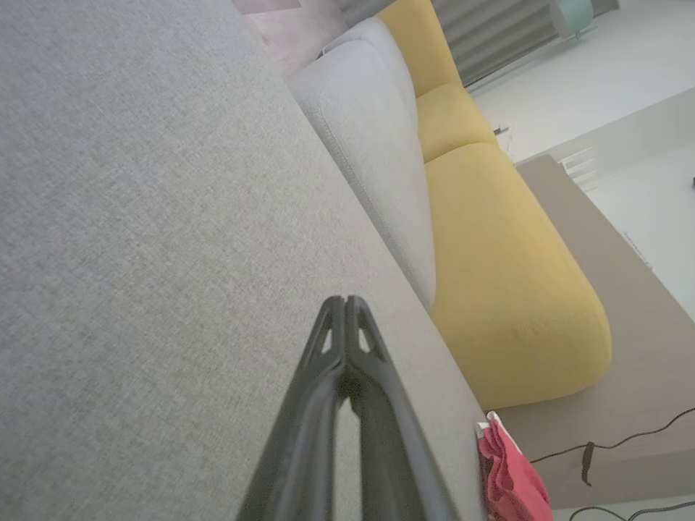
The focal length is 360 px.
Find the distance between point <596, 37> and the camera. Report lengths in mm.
I'd estimate 2654 millimeters.
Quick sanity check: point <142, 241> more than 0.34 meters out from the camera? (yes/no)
no
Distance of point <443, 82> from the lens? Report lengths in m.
Its depth is about 2.597 meters.
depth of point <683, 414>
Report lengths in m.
It's about 0.732 meters away.
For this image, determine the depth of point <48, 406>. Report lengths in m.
The camera is 0.117 meters from point <48, 406>.
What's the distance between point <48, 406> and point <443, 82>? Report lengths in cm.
Around 292.6 centimeters.
